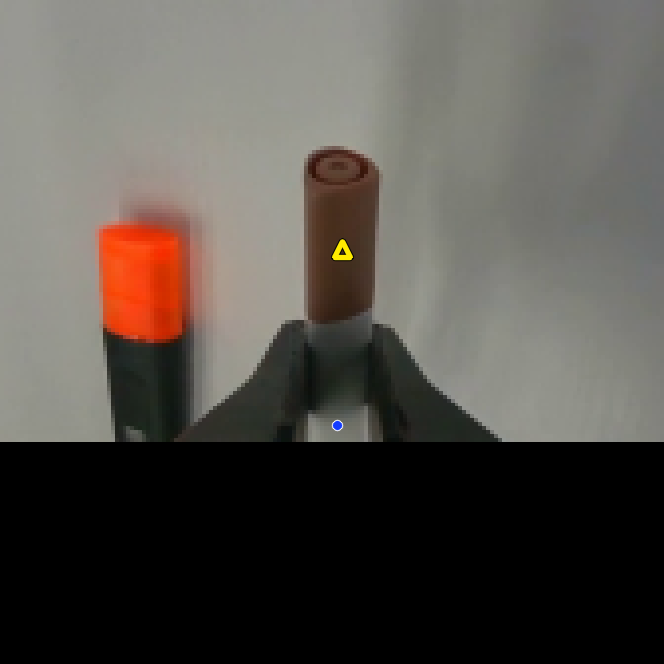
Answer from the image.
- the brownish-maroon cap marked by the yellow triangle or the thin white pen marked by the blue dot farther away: The thin white pen.
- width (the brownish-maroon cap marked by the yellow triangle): 1.2 centimetres.
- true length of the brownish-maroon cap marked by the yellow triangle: 3.2 centimetres.
